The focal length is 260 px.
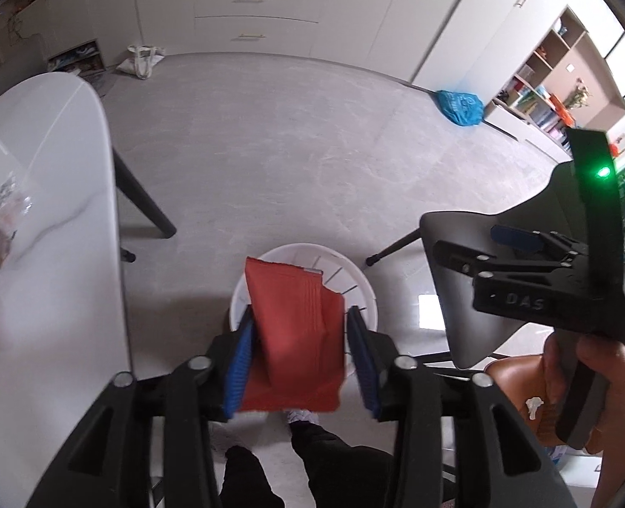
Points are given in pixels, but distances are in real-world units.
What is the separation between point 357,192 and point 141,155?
1.071m

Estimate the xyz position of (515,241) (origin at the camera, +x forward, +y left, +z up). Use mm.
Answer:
(187, -188, 11)

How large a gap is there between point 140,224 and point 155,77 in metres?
1.131

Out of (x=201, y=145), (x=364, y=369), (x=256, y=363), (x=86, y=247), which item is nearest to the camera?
(x=364, y=369)

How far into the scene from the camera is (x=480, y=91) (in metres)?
1.494

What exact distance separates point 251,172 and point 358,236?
541mm

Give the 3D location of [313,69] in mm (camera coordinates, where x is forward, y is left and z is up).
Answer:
(1454, -21, 1244)

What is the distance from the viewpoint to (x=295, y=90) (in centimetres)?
134.2

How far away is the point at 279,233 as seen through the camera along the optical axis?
1.030m

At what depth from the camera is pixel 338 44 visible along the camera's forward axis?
1326 millimetres

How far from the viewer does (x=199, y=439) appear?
4.3 centimetres

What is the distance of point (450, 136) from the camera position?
153.1 cm

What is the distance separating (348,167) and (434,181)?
52.2 cm

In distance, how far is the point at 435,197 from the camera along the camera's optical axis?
128.4cm

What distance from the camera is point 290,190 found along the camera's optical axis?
3.623ft

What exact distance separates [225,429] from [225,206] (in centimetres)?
86.6

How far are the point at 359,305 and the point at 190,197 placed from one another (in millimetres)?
859

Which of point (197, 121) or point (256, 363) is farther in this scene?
point (197, 121)

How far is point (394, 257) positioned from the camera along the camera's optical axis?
110.9cm

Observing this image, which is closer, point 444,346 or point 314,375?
point 314,375

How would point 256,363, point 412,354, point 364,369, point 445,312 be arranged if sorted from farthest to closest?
point 412,354
point 445,312
point 256,363
point 364,369

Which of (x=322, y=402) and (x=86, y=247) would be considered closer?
(x=322, y=402)

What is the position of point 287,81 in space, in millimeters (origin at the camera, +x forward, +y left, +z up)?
(1358, 145, 1063)
